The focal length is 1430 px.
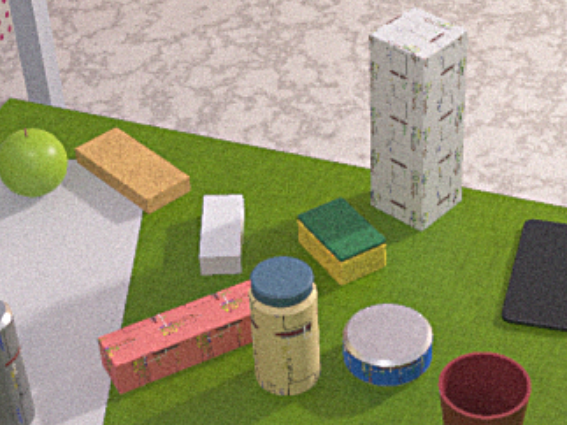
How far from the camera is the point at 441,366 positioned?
1363 millimetres

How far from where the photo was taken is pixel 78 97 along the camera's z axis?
2.949 m

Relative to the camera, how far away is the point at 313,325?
1301mm

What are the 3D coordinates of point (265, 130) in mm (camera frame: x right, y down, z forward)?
(-34, -160, 2828)

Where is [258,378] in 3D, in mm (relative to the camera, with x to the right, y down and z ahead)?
(-23, 156, 1344)

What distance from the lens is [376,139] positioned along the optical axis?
4.910ft

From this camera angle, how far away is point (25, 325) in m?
1.437

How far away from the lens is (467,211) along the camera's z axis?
5.062ft

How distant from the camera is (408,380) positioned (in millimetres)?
1340

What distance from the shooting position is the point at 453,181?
1.528 meters

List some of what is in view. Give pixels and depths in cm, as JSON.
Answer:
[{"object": "jar", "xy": [285, 325], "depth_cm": 128.0}, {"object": "box", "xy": [222, 234], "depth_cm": 149.4}]
